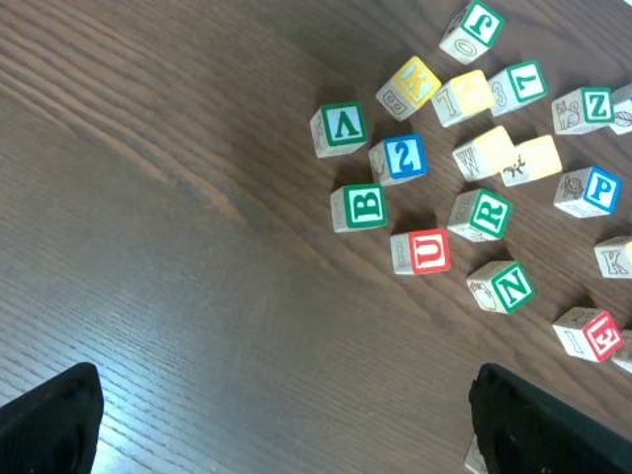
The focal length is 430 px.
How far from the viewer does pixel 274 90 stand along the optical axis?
0.322 m

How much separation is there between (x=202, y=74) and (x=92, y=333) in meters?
0.199

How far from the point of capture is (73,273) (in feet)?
0.906

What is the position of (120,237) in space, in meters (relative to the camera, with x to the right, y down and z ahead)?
(-0.135, 0.000, 0.286)

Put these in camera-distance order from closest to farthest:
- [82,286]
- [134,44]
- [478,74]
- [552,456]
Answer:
[552,456]
[82,286]
[134,44]
[478,74]

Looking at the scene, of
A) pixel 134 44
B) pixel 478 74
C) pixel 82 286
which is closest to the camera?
pixel 82 286

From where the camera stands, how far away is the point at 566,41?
0.395 m

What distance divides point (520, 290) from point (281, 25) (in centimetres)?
27.0

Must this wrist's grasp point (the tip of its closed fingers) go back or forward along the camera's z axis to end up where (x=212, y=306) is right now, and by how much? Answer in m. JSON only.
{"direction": "forward", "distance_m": 0.204}

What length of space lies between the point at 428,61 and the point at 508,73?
0.062m

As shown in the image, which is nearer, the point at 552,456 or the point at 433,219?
the point at 552,456

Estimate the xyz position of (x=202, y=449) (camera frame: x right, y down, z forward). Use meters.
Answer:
(-0.079, 0.147, 0.290)

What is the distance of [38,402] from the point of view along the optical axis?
0.237 ft

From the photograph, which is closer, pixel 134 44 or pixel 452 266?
pixel 134 44

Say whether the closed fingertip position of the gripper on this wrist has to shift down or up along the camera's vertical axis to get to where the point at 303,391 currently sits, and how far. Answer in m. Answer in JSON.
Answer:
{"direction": "down", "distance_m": 0.079}

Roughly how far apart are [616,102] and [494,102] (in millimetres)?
128

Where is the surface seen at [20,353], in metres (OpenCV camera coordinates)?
(-0.194, 0.076, 0.264)

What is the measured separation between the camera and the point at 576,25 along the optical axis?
39.9 centimetres

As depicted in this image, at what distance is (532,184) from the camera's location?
374mm

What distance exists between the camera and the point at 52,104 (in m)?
0.280

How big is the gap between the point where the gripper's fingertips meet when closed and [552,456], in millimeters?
52

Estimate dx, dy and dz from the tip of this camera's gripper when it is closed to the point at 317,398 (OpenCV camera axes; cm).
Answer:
(0.9, 8.4, 21.9)

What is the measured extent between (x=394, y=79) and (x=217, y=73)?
0.129 metres

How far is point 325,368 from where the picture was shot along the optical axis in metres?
0.317

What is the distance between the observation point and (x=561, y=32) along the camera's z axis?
39.4 cm

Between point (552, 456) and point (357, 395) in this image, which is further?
point (357, 395)

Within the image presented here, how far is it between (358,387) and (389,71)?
24.8cm
